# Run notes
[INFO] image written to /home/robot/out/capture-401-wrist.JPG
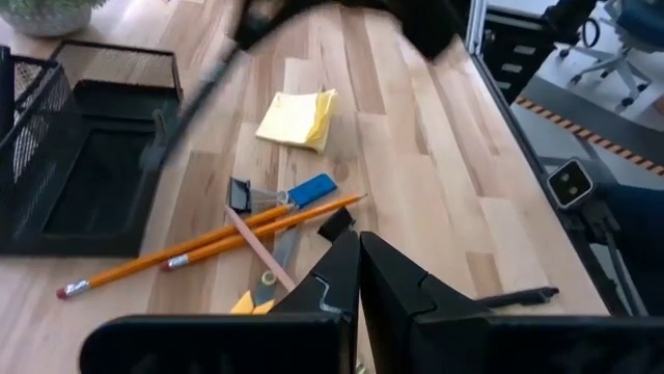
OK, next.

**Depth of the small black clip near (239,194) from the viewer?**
It's about 11.8 inches away.

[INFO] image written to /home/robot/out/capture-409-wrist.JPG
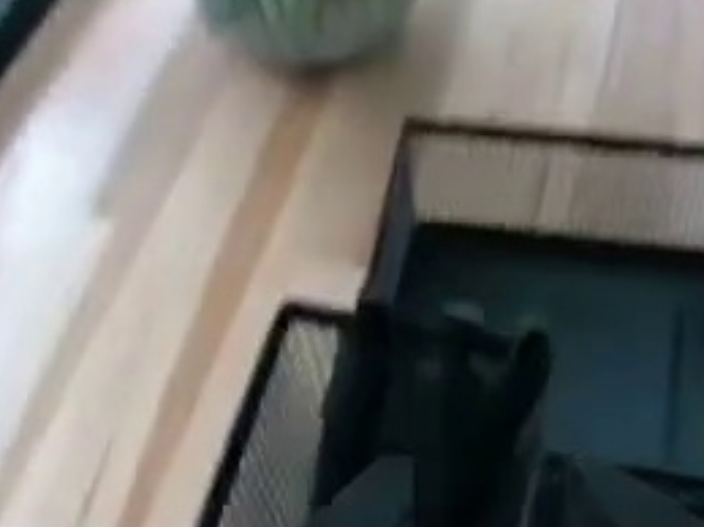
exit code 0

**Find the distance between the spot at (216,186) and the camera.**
Maybe 13.0 inches.

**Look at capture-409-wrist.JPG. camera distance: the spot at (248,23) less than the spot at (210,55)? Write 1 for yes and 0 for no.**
1

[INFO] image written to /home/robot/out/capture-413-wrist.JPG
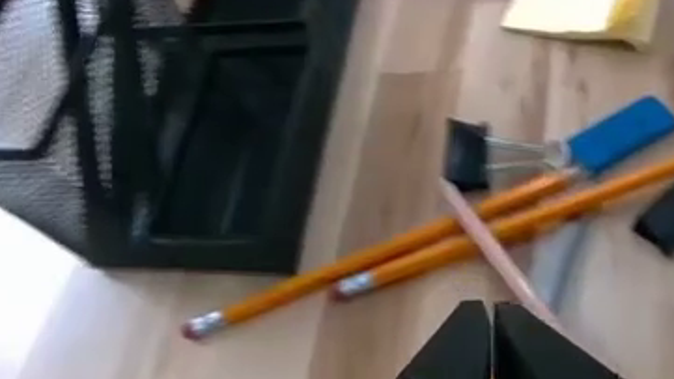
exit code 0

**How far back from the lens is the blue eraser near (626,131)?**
9.7 inches, roughly.

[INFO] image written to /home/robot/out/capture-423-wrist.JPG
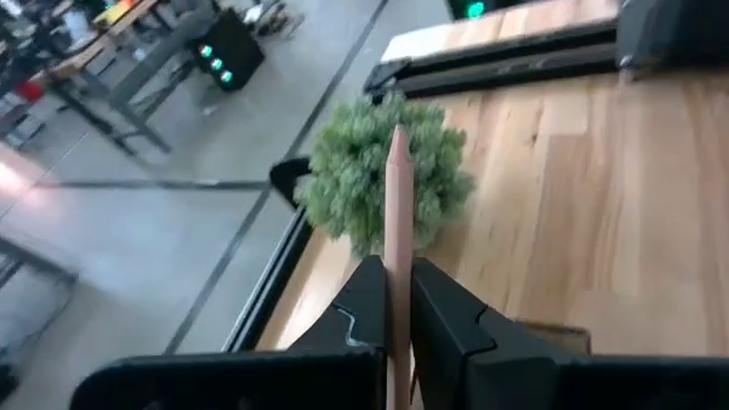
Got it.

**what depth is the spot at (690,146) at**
Around 12.1 inches.

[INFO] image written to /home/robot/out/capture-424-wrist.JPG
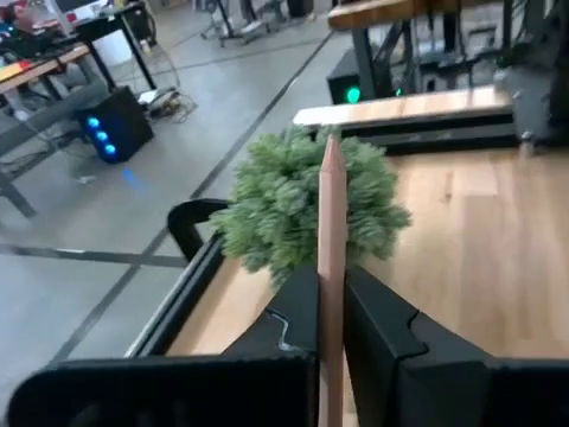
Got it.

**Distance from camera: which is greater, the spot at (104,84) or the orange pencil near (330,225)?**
Looks like the spot at (104,84).

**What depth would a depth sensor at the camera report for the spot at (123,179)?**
The depth is 117.6 inches.

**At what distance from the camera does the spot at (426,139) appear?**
I'd say 18.2 inches.

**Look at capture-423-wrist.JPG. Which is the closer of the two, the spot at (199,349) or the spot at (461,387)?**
The spot at (461,387) sits closer.

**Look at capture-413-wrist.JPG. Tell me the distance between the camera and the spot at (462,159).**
10.4 inches, roughly.

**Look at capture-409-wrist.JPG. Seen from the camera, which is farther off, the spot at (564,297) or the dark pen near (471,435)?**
Looks like the spot at (564,297).

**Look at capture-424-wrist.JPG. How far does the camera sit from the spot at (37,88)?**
Depth: 137.1 inches.

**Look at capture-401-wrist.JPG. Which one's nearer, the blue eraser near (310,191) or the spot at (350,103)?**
The blue eraser near (310,191) is nearer.

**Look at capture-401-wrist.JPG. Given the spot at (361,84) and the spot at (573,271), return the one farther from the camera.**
That's the spot at (361,84).

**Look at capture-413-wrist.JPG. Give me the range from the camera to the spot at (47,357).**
The spot at (47,357) sits about 11.2 inches away.

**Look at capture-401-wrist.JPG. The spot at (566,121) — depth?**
Its depth is about 81.0 inches.

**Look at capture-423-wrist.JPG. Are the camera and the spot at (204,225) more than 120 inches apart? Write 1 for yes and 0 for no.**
0

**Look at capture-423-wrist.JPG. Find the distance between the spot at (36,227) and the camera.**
I'd say 131.8 inches.

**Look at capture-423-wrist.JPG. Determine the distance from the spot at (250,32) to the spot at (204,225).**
~80.3 inches

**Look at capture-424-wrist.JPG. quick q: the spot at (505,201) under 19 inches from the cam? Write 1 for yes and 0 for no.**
1

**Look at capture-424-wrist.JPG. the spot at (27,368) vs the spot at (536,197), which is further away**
My answer is the spot at (27,368).

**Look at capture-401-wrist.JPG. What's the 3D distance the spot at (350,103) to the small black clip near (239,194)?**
The distance is about 7.9 inches.

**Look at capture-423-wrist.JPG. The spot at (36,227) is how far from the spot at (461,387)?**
That's roughly 169.9 inches.

